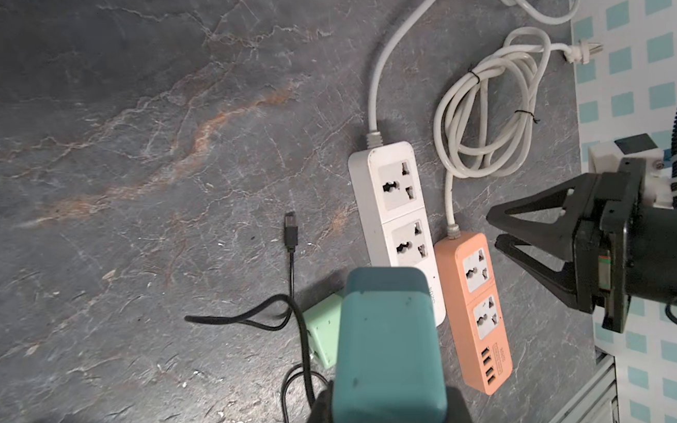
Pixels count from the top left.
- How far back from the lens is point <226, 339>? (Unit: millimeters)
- Its depth is about 249 millimeters.
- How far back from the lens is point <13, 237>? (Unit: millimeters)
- Its depth is about 204 millimeters.
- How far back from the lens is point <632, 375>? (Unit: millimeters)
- Its depth is about 509 millimeters.
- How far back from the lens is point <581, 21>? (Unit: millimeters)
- Its depth is about 509 millimeters.
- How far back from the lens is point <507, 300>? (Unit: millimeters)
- Its depth is about 396 millimeters.
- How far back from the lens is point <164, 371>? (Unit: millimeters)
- Its depth is about 232 millimeters.
